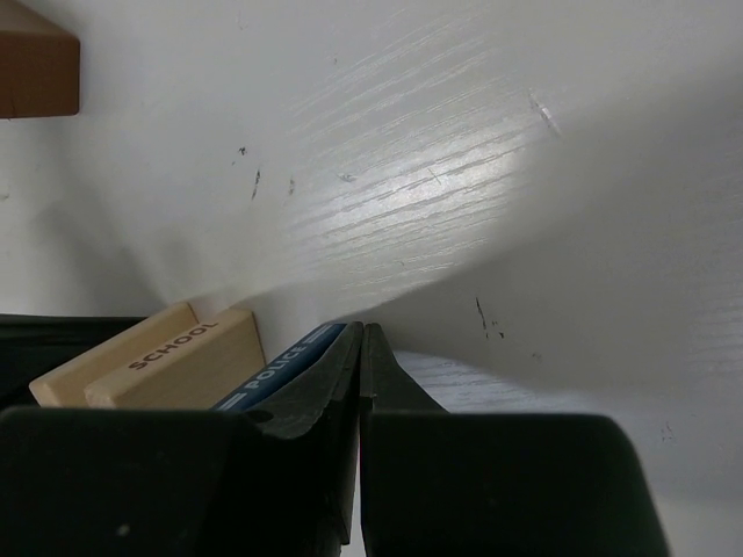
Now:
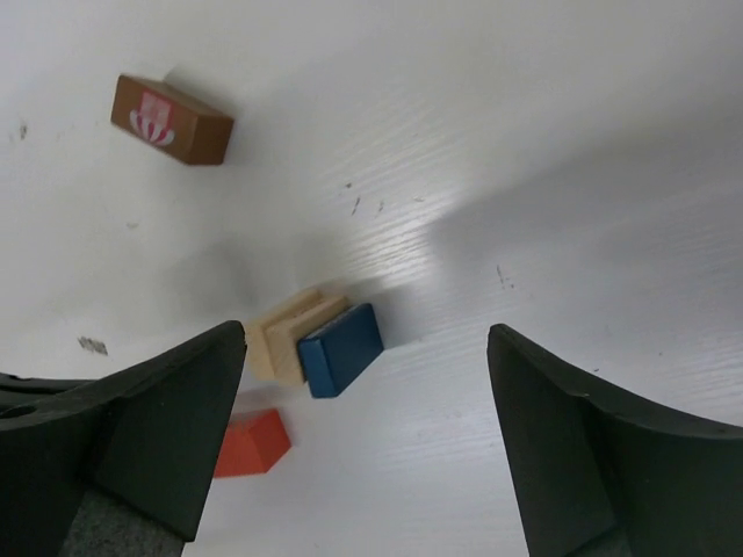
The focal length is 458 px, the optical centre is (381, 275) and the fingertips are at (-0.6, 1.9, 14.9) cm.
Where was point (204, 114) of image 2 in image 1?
[12, 30]
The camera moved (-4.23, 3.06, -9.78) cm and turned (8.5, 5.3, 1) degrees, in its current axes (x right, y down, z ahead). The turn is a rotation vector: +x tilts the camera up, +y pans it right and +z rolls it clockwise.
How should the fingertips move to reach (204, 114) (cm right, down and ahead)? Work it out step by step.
Same point in image 1: (12, 30)
Lens distortion: small
With the camera's turn undone = (12, 30) rotated by (-8.5, -5.3, -1) degrees = (-39, 103)
Parallax in x = -39 - 204 = -243 px
Pixels from centre = -39 - 381 = -420 px
Depth = (focal length × move right - pixels from centre × move ahead) / parallax = (458 × (-4.23) - (-420) × (-9.78)) / (-243) = (-1937.34 - 4107.6) / (-243) = -6044.94 / (-243) = 24.9 cm
Right of the camera = (x - centre x) × depth / focal length = (204 - 381) × 24.9 / 458 = -9.6 cm
Down from the camera = (y - centre y) × depth / focal length = (114 - 275) × 24.9 / 458 = -8.8 cm
From the fingertips = (right, down, depth) - fingertips = (-9.6, -8.8, 24.9) - (-0.6, 1.9, 14.9) = (-9.0, -10.7, 10.0) cm
Between the fingers? no
